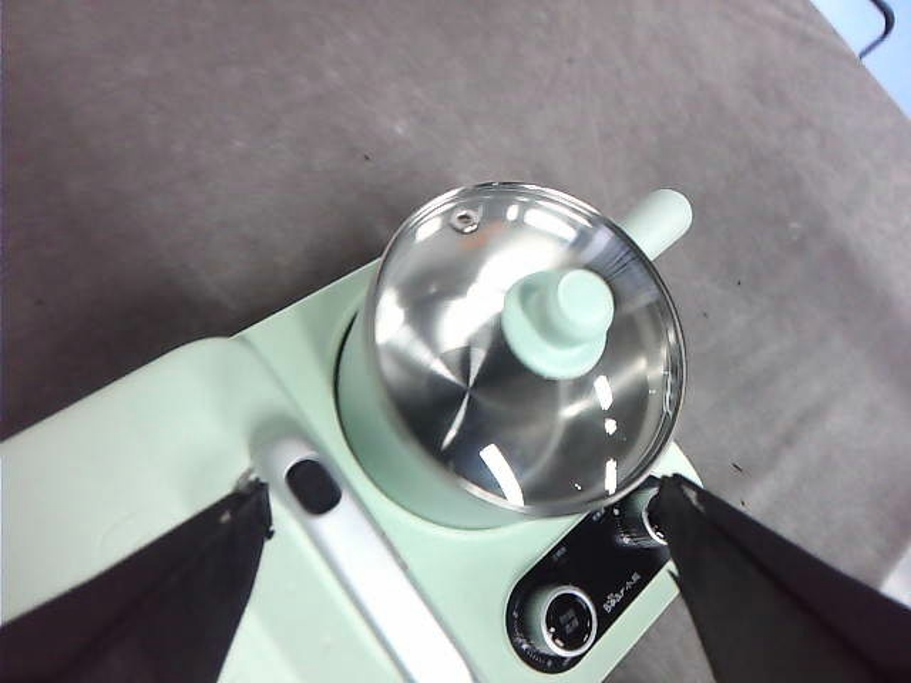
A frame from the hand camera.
> Tell me how much farther the gripper must advance to line up with the lid at pixel 523,326. [m] A rough figure will do. Tell me briefly.
Approximately 0.15 m.
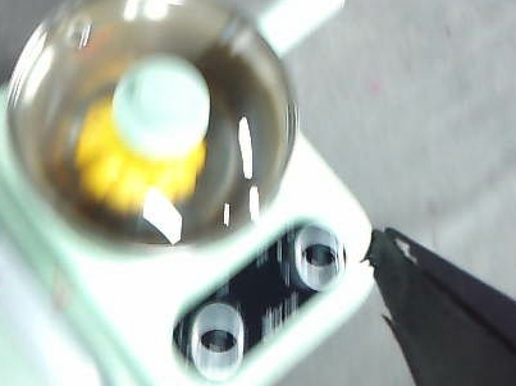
> Tell me how much farther the gripper must advance to line up with the lid at pixel 151,109. [m] A rough figure will do. Tell me briefly.
Approximately 0.15 m.
